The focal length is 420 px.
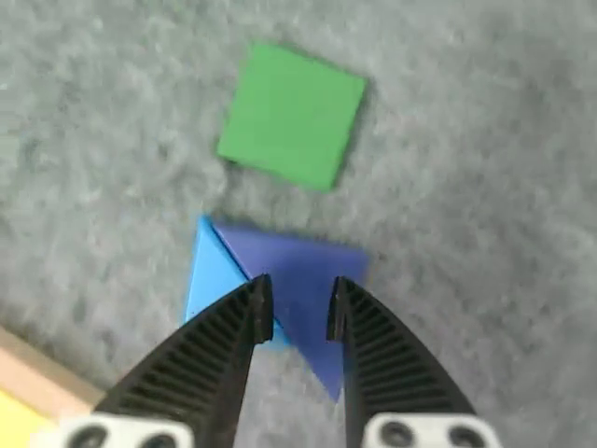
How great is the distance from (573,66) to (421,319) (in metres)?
0.10

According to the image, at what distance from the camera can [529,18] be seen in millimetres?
142

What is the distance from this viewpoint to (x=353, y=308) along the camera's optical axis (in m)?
0.11

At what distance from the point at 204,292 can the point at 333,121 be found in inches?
2.62

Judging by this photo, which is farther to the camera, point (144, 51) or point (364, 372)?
point (144, 51)

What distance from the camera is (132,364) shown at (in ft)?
0.45

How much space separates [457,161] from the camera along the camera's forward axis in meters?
0.14

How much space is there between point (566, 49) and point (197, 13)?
125 mm

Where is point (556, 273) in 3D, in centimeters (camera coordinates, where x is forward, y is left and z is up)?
(14.9, -8.8, -1.7)

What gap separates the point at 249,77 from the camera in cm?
12.9

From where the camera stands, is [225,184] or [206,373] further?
[225,184]

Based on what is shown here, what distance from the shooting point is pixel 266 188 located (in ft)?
0.45

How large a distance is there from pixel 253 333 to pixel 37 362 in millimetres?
75

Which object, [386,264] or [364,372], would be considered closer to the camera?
[364,372]

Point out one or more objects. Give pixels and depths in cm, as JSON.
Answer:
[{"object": "green square", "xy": [291, 116], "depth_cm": 13.1}, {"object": "dark blue triangle", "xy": [303, 266], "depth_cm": 13.2}, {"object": "light blue triangle", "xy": [212, 273], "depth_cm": 13.0}]

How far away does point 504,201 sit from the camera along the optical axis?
145mm

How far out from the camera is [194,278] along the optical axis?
12.9 centimetres

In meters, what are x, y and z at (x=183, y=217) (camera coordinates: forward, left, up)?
(0.137, 0.040, 0.002)
